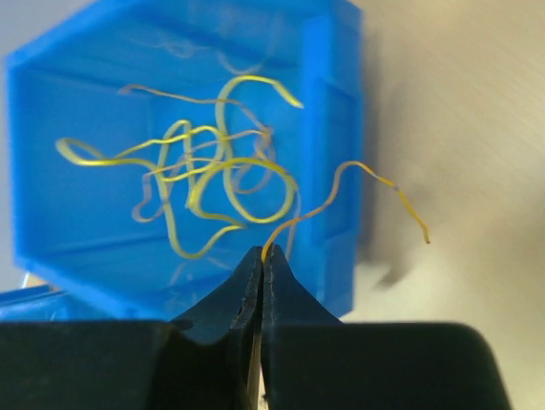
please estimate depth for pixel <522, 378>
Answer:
16.8 cm
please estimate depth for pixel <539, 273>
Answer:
16.2 cm
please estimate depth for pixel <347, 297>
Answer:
19.0 cm
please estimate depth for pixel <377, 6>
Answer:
20.7 cm
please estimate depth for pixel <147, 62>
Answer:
24.0 cm
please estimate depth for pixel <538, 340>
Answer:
16.4 cm
